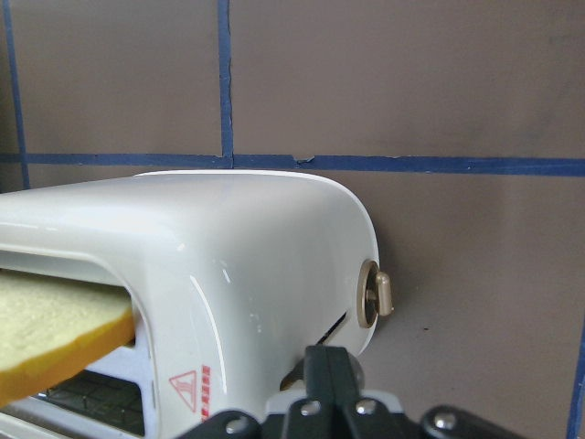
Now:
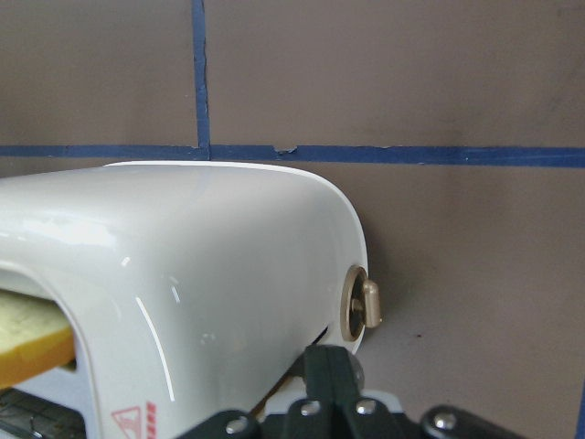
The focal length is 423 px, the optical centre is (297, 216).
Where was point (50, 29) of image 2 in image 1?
[85, 47]
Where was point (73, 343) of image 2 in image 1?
[133, 322]
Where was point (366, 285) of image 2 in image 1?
[379, 277]
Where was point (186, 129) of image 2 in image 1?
[211, 139]
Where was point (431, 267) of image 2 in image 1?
[437, 266]
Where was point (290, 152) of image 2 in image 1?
[307, 161]
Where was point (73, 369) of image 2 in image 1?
[132, 345]
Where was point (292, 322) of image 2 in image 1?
[317, 307]
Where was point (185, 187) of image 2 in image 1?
[221, 190]
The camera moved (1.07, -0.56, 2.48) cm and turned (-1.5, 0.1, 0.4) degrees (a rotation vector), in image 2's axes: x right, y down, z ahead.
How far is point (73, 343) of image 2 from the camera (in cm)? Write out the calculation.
Match in image 1: (133, 322)
Lens distortion: small
With the camera's turn undone = (133, 322) rotated by (1.5, -0.1, -0.4) degrees = (134, 312)
Disparity in x = 134 − 73 = 61 px
Pixels from centre = 134 − 297 = -163 px
Depth = (focal length × move right − pixels from centre × move ahead) / disparity = (423 × 1.07 − (-163) × 2.48) / 61 = (452.61 − (-404.24)) / 61 = 856.85 / 61 = 14.0 cm
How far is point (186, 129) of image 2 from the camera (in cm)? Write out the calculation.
Match in image 1: (211, 139)
Lens distortion: small
With the camera's turn undone = (211, 139) rotated by (1.5, -0.1, -0.4) degrees = (209, 128)
Disparity in x = 209 − 186 = 23 px
Pixels from centre = 209 − 297 = -88 px
Depth = (focal length × move right − pixels from centre × move ahead) / disparity = (423 × 1.07 − (-88) × 2.48) / 23 = (452.61 − (-218.24)) / 23 = 670.85 / 23 = 29.2 cm
